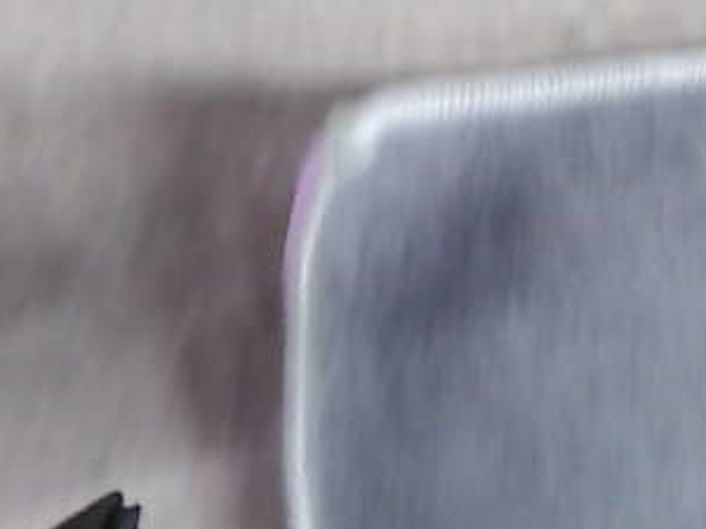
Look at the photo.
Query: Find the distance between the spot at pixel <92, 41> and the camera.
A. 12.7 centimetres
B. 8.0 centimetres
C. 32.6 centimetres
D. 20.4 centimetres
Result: D. 20.4 centimetres
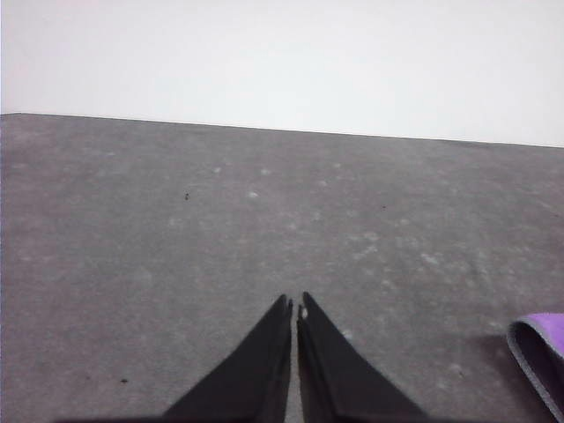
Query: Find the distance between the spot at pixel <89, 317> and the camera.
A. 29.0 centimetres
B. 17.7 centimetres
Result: A. 29.0 centimetres
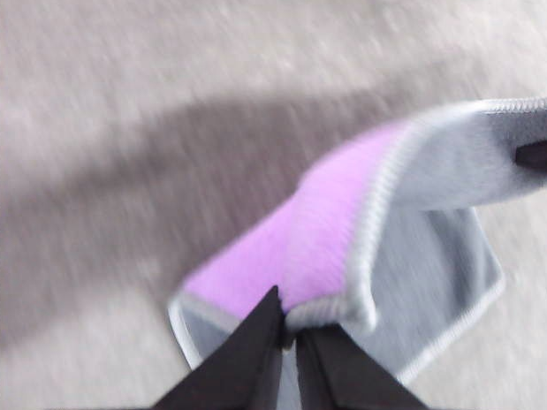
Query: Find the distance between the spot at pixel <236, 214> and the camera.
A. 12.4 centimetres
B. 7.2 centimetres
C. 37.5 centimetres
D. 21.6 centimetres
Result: D. 21.6 centimetres
